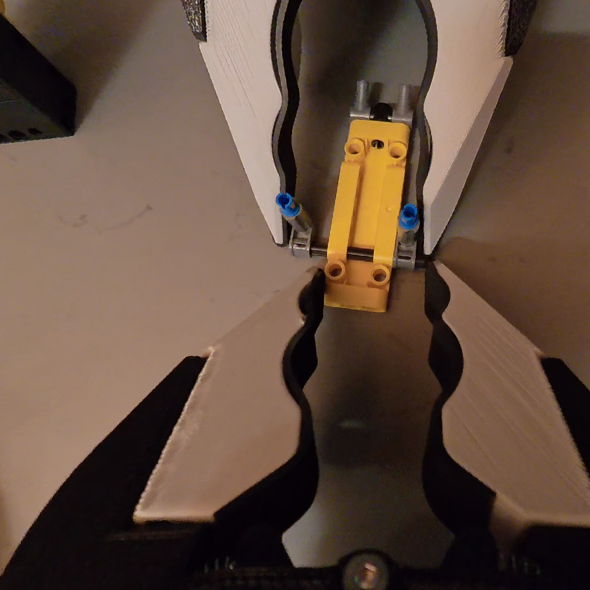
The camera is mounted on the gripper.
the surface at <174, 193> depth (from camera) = 18.1 centimetres
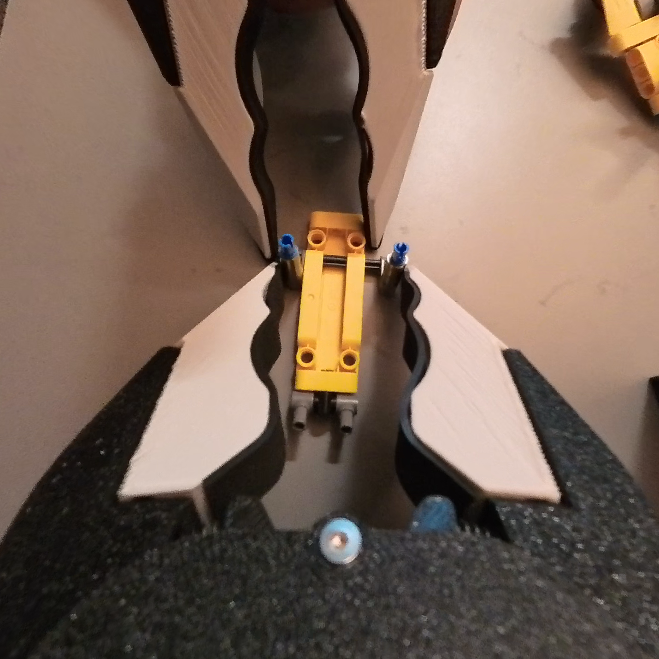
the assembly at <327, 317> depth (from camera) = 14.7 centimetres
